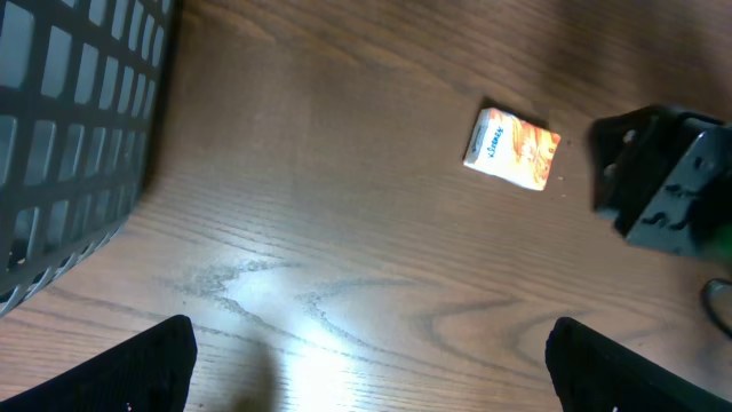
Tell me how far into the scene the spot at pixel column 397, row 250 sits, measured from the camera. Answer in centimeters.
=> 34.6
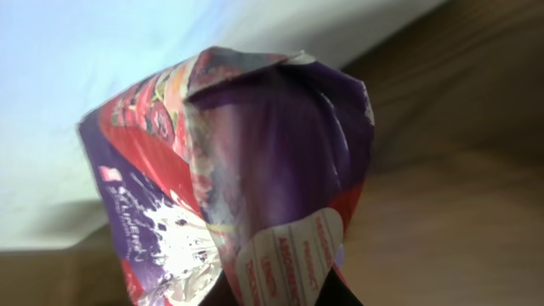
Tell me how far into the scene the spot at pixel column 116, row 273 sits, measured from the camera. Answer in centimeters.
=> 52.2
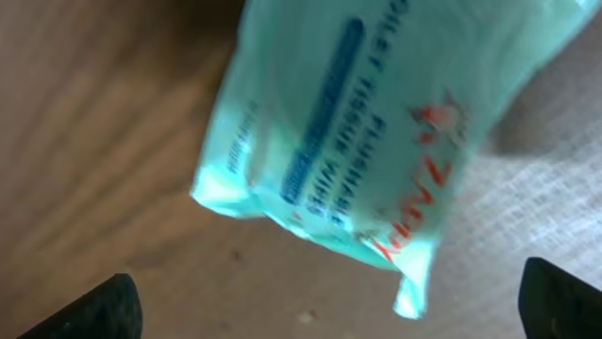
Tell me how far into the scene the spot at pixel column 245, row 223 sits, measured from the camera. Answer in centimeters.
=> 16.1
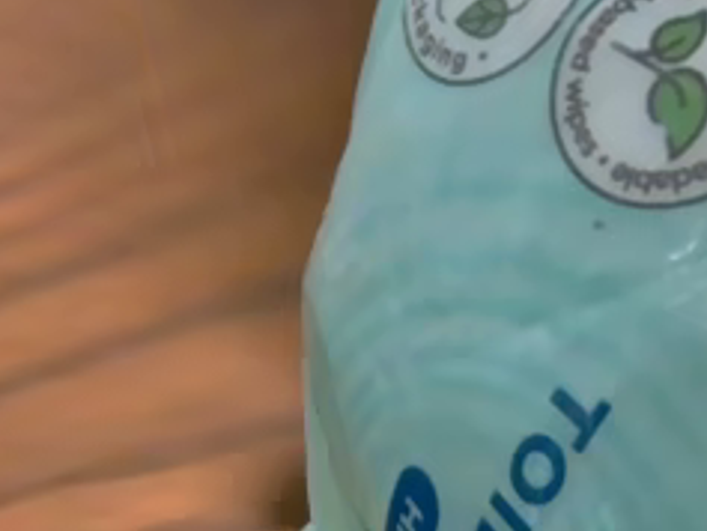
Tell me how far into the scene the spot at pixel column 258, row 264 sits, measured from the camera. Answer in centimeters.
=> 12.9
